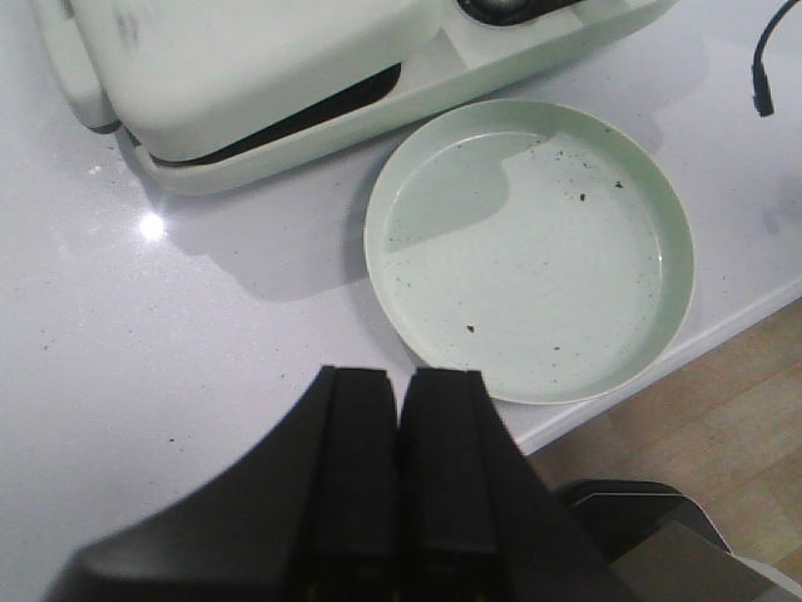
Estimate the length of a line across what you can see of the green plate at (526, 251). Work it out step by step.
True size ≈ 18.7 cm
Edges: (381, 173), (679, 328)
Size in pixels = √((679 - 381)² + (328 - 173)²) = 336 px
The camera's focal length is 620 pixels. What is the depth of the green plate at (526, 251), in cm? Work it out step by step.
Depth = focal length · true size / size in pixels = 620 · 18.7 / 336 = 34.5 cm
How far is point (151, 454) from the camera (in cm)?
31.8
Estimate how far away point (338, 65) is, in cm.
28.7
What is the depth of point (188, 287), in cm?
35.1
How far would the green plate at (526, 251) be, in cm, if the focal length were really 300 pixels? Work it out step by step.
Depth = focal length · true size / size in pixels = 300 · 18.7 / 336 = 16.7 cm
